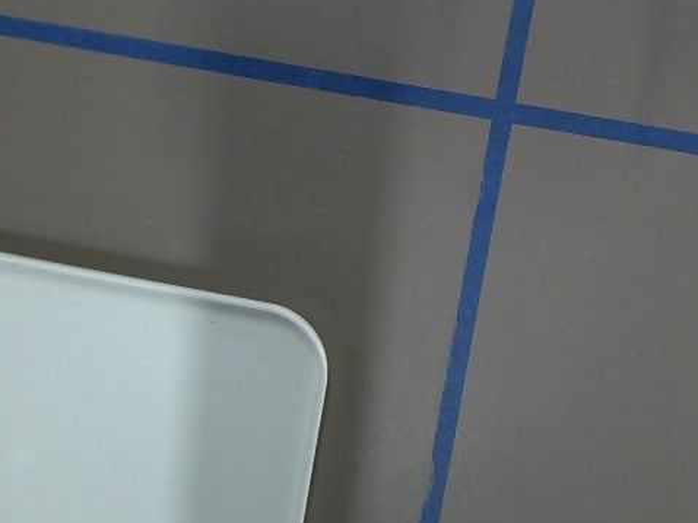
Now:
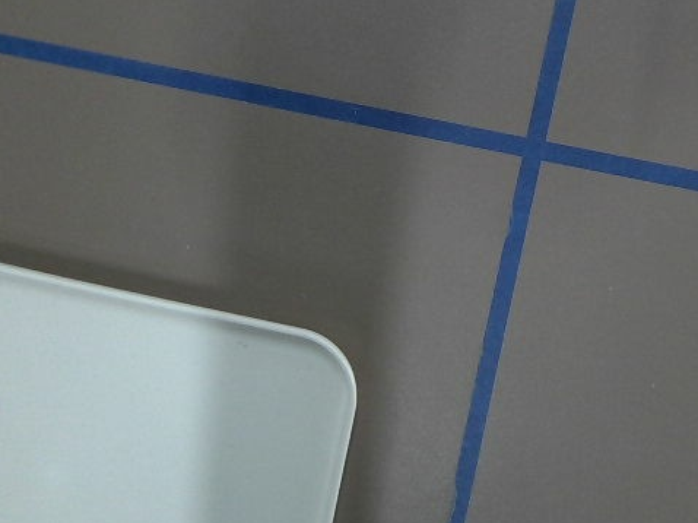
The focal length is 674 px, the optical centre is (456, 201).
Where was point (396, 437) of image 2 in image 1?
[371, 412]
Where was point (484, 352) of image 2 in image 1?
[458, 323]
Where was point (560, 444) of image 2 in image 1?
[539, 416]
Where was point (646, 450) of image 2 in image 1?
[627, 420]
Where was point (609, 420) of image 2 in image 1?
[589, 389]
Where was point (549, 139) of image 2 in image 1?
[519, 101]
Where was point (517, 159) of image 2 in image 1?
[486, 123]
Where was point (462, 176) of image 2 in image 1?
[430, 141]
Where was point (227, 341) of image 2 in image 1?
[194, 317]
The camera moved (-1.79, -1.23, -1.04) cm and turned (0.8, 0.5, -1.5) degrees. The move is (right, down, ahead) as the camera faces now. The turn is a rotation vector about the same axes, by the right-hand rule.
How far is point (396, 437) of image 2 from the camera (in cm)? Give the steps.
Match in image 1: (371, 412)
Lens distortion: small
With the camera's turn undone = (371, 412) rotated by (-0.8, -0.5, 1.5) degrees = (359, 420)
Parallax in x = 359 − 396 = -37 px
Pixels from centre = 359 − 456 = -97 px
Depth = (focal length × move right − pixels from centre × move ahead) / parallax = (674 × (-1.79) − (-97) × (-1.04)) / (-37) = (-1206.46 − 100.88) / (-37) = -1307.34 / (-37) = 35.3 cm
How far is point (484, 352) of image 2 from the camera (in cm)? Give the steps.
Match in image 1: (458, 323)
Lens distortion: small
With the camera's turn undone = (458, 323) rotated by (-0.8, -0.5, 1.5) degrees = (449, 333)
Parallax in x = 449 − 484 = -35 px
Pixels from centre = 449 − 456 = -7 px
Depth = (focal length × move right − pixels from centre × move ahead) / parallax = (674 × (-1.79) − (-7) × (-1.04)) / (-35) = (-1206.46 − 7.28) / (-35) = -1213.74 / (-35) = 34.7 cm
